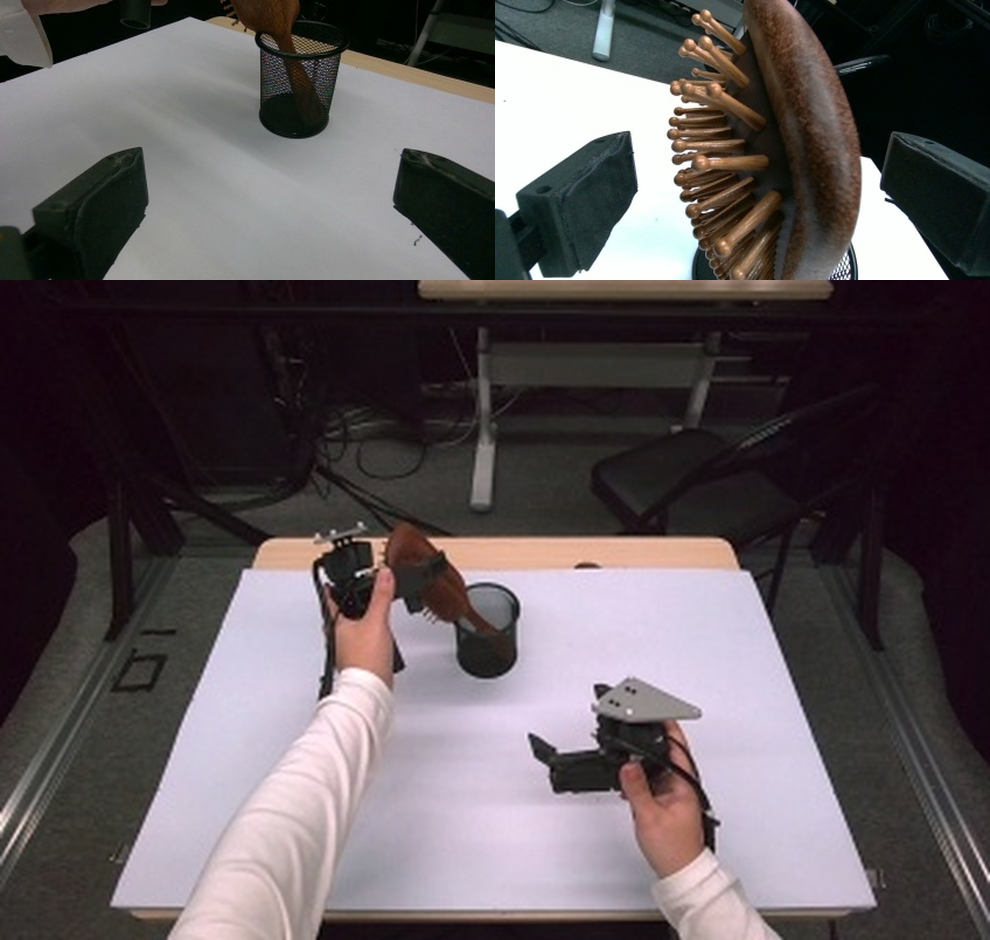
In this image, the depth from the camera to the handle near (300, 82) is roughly 23.3 centimetres.
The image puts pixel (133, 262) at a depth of 18.9 centimetres.
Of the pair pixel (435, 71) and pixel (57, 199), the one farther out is pixel (435, 71).
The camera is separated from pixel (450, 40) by 133.9 centimetres.
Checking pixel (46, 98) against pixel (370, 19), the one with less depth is pixel (46, 98).
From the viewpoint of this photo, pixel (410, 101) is 32.3 centimetres away.
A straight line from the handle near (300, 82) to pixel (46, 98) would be 35.2 centimetres long.
